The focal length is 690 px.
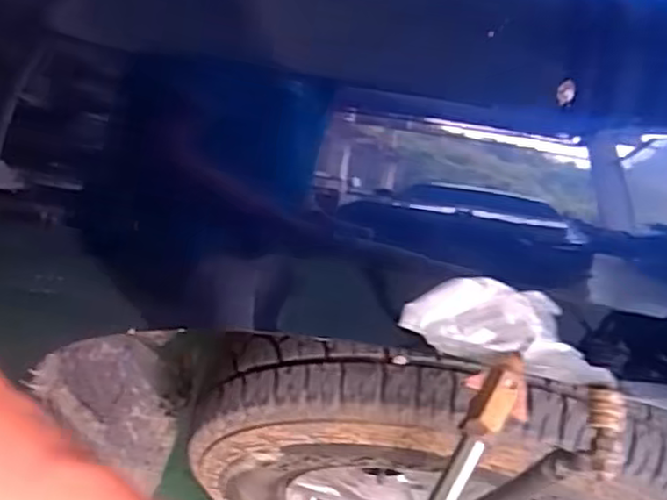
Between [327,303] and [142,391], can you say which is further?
[142,391]

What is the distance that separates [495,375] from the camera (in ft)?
1.40

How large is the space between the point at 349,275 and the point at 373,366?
0.11 meters

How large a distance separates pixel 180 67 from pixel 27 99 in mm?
169

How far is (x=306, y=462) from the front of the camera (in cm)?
76.9

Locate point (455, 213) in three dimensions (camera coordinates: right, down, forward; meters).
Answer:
(0.109, -0.032, 0.612)

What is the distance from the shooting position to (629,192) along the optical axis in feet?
1.73

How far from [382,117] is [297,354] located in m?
0.28

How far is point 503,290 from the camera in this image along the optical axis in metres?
0.41

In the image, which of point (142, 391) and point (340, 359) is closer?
point (340, 359)

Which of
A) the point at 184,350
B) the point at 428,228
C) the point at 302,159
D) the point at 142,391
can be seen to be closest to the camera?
the point at 302,159

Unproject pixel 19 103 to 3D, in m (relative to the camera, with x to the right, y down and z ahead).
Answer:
(-0.323, -0.152, 0.724)

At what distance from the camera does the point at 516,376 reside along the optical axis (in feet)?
1.40

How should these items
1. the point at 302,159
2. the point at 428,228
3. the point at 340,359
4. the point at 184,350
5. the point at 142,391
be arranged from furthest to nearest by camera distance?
the point at 184,350
the point at 142,391
the point at 340,359
the point at 428,228
the point at 302,159

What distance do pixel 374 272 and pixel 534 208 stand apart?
15.6cm

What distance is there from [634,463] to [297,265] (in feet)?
1.17

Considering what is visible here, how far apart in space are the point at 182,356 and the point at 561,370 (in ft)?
2.74

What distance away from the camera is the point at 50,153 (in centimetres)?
70.6

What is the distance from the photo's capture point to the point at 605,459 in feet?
1.41

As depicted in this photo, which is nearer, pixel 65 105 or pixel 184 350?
pixel 65 105

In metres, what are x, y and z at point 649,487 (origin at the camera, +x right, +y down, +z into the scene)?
(0.294, 0.220, 0.644)

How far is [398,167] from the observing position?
1.978ft

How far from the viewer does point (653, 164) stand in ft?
1.74
